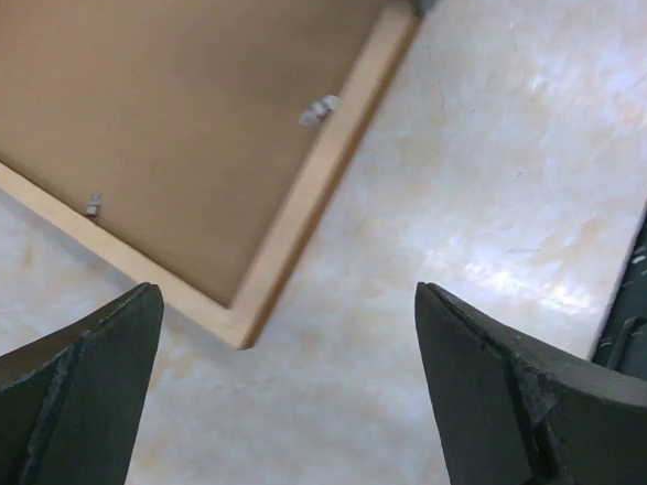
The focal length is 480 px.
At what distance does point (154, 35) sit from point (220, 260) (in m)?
0.153

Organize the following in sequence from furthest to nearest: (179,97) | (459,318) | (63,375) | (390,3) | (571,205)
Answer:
1. (571,205)
2. (179,97)
3. (390,3)
4. (459,318)
5. (63,375)

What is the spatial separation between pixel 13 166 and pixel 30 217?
4.8 cm

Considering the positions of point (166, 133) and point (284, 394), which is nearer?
point (166, 133)

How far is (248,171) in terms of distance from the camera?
0.270 m

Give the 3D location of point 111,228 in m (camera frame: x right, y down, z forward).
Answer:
(-0.135, -0.009, 0.294)

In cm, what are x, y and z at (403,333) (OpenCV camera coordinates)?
(5.3, 6.0, 32.2)

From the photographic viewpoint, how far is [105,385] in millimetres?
104

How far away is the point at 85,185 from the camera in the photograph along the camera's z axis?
0.295 m

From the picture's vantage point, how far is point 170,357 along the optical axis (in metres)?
0.334

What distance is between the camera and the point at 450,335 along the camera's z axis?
0.126 meters

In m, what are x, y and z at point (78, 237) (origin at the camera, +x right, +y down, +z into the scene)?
(-0.159, -0.003, 0.298)

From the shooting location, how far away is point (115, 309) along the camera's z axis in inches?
4.68

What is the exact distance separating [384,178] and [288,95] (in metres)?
0.091

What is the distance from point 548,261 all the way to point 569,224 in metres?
0.027

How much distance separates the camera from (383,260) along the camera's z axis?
0.322 m

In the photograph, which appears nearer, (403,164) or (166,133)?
(166,133)

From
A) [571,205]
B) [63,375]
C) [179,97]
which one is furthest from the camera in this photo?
[571,205]

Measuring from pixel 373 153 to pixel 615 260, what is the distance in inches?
6.56

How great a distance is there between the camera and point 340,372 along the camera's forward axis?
32.5 centimetres

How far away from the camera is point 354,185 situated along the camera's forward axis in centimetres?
32.3

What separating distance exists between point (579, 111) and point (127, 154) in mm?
289

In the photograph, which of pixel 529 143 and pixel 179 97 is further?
pixel 529 143
